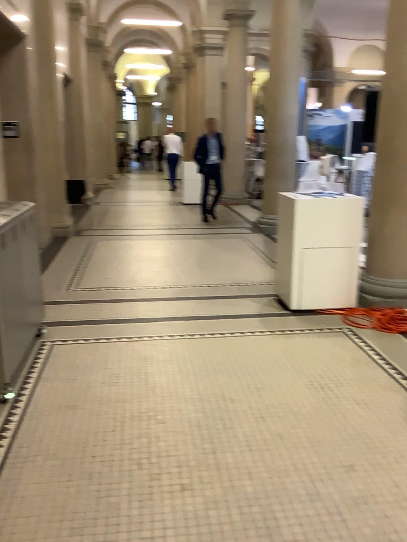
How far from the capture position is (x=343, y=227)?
4.59 metres

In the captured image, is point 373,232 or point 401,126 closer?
point 401,126

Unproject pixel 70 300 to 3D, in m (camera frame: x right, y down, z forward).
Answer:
(-1.19, 0.26, 4.85)

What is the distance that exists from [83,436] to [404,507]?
60.2 inches

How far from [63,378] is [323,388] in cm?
161

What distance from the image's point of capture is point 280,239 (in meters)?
4.88

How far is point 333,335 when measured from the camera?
4.11 metres

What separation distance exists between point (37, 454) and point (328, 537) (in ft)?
4.51

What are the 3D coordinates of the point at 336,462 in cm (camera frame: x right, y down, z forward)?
(62, 89, 248)

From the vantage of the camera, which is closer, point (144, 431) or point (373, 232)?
point (144, 431)

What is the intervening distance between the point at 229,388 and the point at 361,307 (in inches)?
78.3

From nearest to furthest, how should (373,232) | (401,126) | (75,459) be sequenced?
1. (75,459)
2. (401,126)
3. (373,232)

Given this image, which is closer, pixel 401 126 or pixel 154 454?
pixel 154 454

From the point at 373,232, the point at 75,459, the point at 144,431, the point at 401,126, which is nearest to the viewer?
the point at 75,459

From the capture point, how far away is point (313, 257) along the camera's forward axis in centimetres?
460

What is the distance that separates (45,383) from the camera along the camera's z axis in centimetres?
329

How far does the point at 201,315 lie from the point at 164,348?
0.79 meters

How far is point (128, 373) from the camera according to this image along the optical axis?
135 inches

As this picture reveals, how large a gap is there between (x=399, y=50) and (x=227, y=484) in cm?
369

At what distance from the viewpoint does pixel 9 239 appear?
3.43 m

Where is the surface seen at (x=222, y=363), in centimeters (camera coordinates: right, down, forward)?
(13, 62, 361)

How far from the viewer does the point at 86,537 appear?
6.59 feet

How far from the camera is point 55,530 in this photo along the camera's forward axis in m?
2.05
